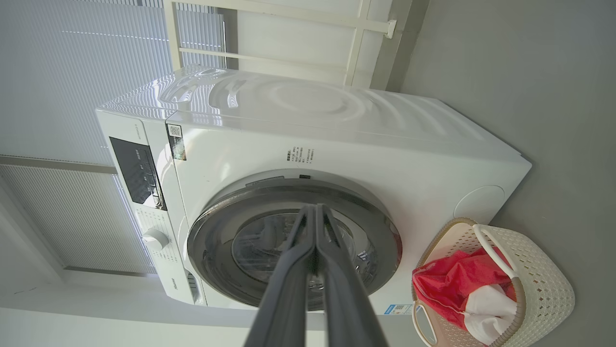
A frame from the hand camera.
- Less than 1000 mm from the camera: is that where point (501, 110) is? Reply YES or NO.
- YES.
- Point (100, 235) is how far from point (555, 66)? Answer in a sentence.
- It comes to 2461 mm.
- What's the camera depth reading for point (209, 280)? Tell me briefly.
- About 560 mm from the camera.
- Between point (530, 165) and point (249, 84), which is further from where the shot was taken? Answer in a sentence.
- I'd go with point (249, 84).
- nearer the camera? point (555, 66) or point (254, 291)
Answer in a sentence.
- Point (555, 66) is the nearer one.
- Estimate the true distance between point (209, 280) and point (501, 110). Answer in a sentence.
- It's about 811 mm.
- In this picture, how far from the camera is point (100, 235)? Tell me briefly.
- Somewhere near 1726 mm.
